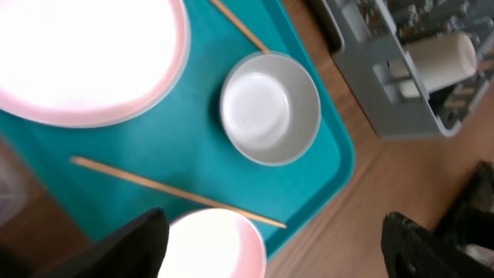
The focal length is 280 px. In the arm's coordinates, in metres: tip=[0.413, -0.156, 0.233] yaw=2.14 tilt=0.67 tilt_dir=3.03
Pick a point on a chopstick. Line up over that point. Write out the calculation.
Chopstick: pixel (79, 161)
Where the gripper would land: (179, 164)
Error right in the image ≈ -0.090 m
Error up in the image ≈ 0.006 m
Image right, in the arm's axes = (cos(yaw), sin(yaw)) = (cos(2.14), sin(2.14)) = (-0.539, 0.842)
Image up, in the arm's axes = (-sin(yaw), cos(yaw)) = (-0.842, -0.539)
Move = error right × image right + error up × image up = -0.090 × (-0.539, 0.842) + 0.006 × (-0.842, -0.539) = (0.043, -0.079) m
New position = tip + move = (0.413, -0.156) + (0.043, -0.079) = (0.456, -0.235) m
Distance to move = √(0.043² + (-0.079)²) = 0.090 m
Already lined up (within 0.02 m)? 0.090 ≥ 0.02, so no
